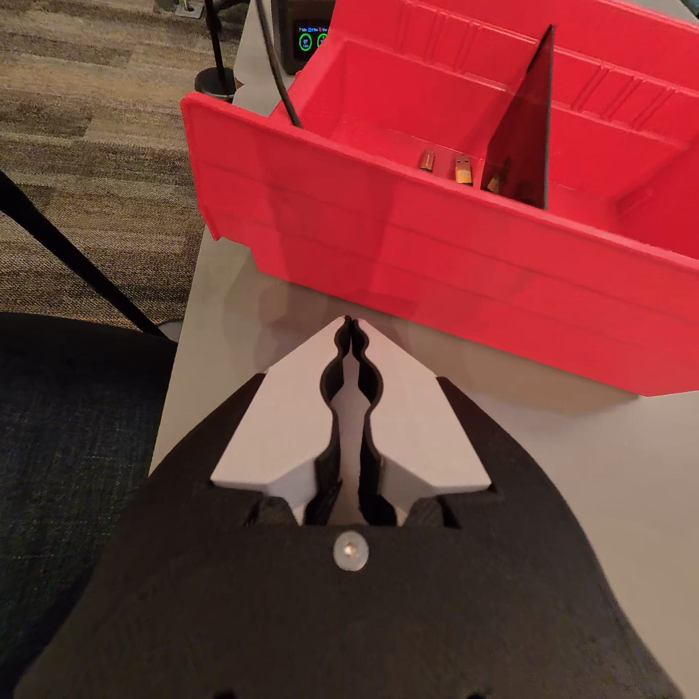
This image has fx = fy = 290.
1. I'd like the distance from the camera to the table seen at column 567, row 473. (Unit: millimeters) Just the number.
166
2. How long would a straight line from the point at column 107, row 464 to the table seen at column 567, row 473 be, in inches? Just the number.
10.4
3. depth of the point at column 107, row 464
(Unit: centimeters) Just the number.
17.2
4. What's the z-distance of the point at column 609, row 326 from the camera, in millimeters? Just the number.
132
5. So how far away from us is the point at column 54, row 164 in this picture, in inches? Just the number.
41.8
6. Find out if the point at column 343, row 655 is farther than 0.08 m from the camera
no
